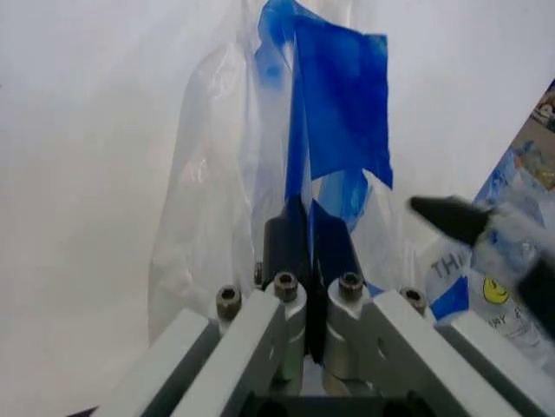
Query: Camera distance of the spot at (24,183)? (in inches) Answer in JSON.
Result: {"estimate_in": 9.3}
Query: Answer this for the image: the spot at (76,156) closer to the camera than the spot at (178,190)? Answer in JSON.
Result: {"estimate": true}
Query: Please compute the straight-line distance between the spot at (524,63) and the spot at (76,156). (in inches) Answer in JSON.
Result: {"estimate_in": 23.8}
